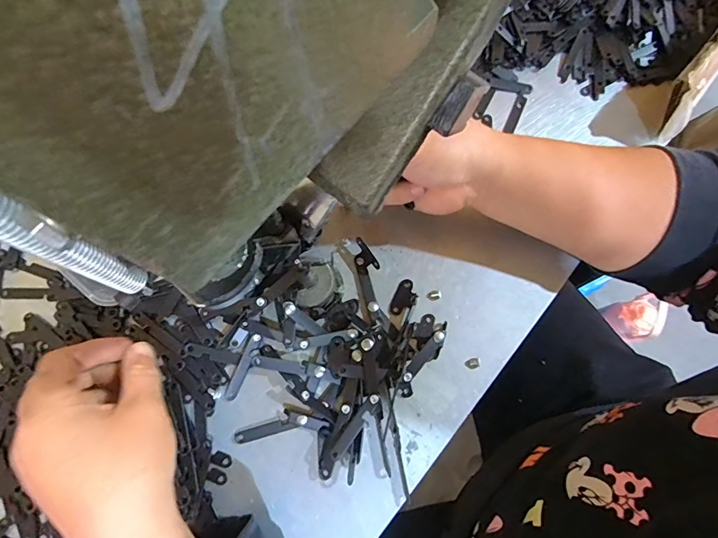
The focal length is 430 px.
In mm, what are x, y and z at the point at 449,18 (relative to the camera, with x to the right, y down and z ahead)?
(28, -77, 134)

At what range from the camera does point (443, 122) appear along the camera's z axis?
15.8cm

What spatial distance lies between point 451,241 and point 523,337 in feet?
0.321

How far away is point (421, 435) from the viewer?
306 millimetres

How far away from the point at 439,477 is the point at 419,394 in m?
0.382

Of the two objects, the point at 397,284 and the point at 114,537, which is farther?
the point at 397,284

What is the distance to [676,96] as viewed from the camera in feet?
1.098

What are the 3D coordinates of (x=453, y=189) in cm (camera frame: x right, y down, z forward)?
(6.2, -5.2, 28.2)

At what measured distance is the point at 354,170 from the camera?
6.98 inches

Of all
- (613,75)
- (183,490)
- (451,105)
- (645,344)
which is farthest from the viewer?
(645,344)

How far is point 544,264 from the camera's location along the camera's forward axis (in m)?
0.338

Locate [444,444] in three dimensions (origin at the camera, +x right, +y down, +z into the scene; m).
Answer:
(0.061, 0.125, 0.303)

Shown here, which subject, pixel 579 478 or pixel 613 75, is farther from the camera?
pixel 613 75

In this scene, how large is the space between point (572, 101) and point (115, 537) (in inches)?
17.66

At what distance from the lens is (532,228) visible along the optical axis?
306mm

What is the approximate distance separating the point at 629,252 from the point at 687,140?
1.146 metres

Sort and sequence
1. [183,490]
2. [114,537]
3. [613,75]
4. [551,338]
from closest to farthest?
[114,537] → [183,490] → [613,75] → [551,338]

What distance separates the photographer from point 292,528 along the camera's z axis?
0.292m

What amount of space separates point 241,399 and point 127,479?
0.101 m

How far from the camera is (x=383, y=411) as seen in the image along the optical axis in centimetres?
30.9

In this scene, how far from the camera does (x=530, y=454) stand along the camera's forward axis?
0.416 m

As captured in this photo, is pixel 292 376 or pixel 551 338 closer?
pixel 292 376

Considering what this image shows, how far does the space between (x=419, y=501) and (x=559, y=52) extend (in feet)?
1.968
